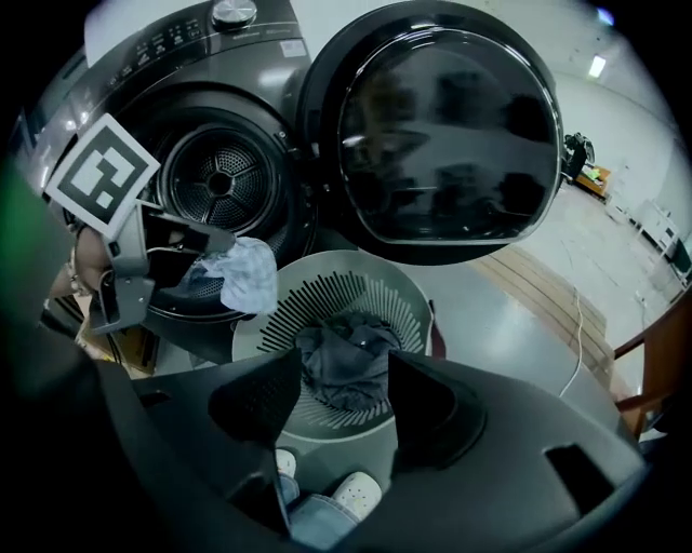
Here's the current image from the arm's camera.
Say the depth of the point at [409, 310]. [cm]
Around 30.1 cm

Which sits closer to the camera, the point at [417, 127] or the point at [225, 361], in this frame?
The point at [417, 127]

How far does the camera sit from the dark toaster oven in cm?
I don't see the dark toaster oven anywhere in the frame.

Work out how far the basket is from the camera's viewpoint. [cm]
Around 46.4 cm

